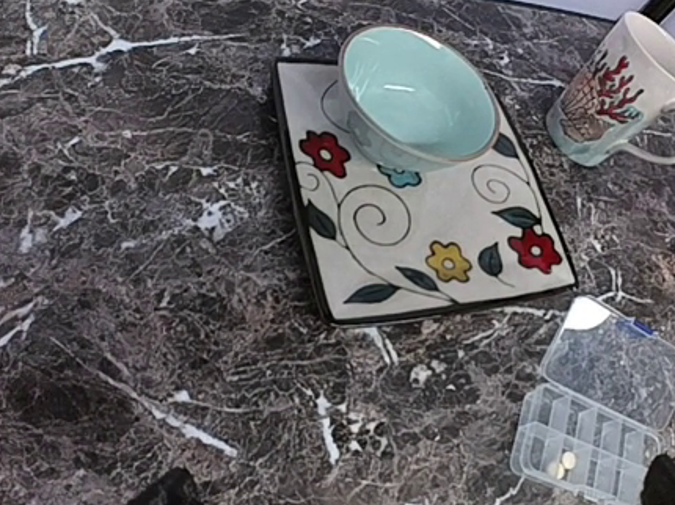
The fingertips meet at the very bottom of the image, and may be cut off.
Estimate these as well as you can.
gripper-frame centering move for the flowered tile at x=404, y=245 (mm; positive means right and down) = (-13, 76)
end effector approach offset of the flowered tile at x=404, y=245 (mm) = 256
